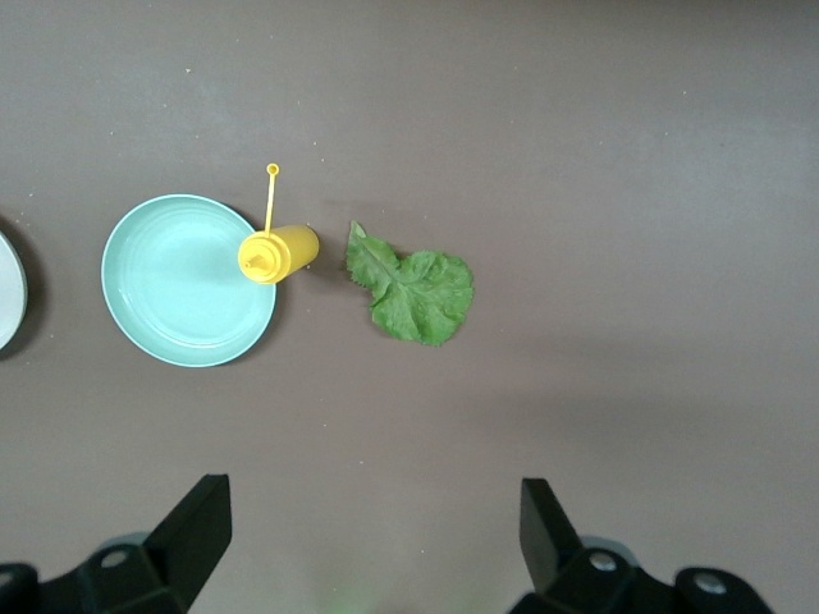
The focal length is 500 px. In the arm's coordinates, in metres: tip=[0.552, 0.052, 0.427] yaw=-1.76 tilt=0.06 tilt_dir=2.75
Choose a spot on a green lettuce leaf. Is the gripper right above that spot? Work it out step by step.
Green lettuce leaf: at (422, 291)
Spot straight below the gripper: (404, 298)
Offset right in the image ~ 0.022 m
Offset up in the image ~ 0.008 m
Image right, in the arm's axes = (cos(yaw), sin(yaw)) = (cos(-1.76), sin(-1.76)) = (-0.188, -0.982)
Image up, in the arm's axes = (-sin(yaw), cos(yaw)) = (0.982, -0.188)
Move = offset right * image right + offset up * image up = 0.022 * (-0.188, -0.982) + 0.008 * (0.982, -0.188) = (0.004, -0.023) m
New position = tip + move = (0.552, 0.052) + (0.004, -0.023) = (0.556, 0.029) m
Length of the move = sqrt(0.004**2 + (-0.023)**2) = 0.023 m
Lined up (within 0.02 m)? 0.023 >= 0.02, so no
